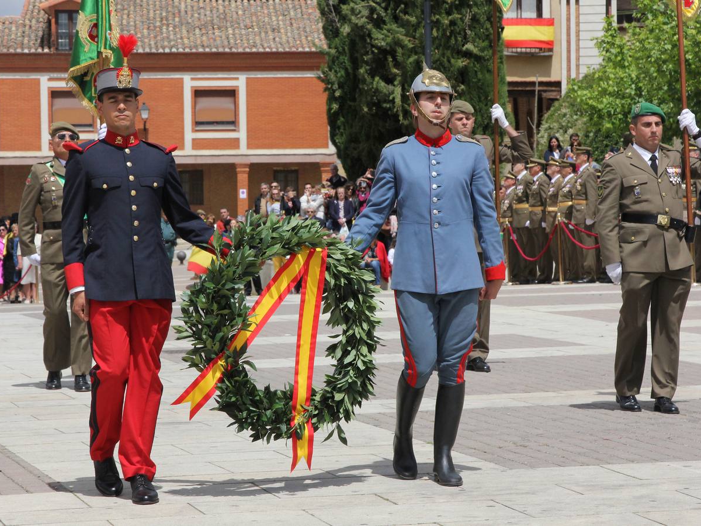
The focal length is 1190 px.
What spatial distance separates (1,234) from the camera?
26116mm

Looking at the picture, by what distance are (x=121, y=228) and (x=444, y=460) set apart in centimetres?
201

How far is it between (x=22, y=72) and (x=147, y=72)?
5462mm

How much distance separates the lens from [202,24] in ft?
179

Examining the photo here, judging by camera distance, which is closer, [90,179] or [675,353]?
[90,179]

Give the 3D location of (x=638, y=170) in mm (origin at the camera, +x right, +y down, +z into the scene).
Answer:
(2066, -663, 8513)

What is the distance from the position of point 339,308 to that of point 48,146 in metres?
48.3

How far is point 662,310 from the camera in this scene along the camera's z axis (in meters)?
8.49

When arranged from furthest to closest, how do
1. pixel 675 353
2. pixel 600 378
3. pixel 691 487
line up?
pixel 600 378 → pixel 675 353 → pixel 691 487

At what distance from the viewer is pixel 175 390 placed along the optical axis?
9671 mm

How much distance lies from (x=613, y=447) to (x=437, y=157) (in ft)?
6.90

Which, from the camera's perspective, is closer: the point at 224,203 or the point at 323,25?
the point at 323,25

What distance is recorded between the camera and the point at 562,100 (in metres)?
43.9

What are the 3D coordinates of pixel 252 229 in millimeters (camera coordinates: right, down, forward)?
(-502, -168, 6065)

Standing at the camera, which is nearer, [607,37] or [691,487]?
[691,487]

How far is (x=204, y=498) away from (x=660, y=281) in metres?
4.14

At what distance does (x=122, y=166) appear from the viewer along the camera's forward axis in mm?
5974

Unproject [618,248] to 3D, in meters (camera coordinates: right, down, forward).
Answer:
(1.92, -0.11, 8.49)

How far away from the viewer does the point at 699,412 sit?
27.0 feet

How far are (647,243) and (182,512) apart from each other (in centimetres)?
431

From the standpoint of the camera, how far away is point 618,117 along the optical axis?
123ft

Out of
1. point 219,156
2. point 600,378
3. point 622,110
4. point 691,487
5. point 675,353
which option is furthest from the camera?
point 219,156

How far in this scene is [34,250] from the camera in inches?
390
